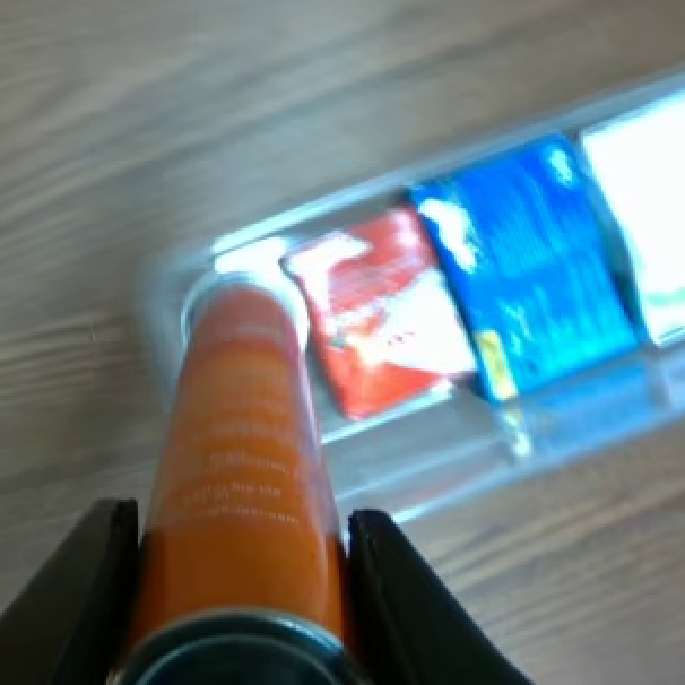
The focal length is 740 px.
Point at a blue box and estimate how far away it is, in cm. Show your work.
Location: (509, 213)
Edge pixels: (489, 162), (569, 374)
Size in the image = √((569 - 489)² + (374 - 162)²) = 227 px
True size ≈ 11.3 cm
Distance = focal length × true size / size in the image = 740 × 11.3 / 227 = 36.8 cm
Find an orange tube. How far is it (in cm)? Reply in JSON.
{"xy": [243, 530], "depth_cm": 8.5}
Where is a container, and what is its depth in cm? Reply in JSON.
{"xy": [448, 446], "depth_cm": 39.9}
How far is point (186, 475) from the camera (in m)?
0.100
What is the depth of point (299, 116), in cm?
38.5
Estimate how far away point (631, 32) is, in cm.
39.8
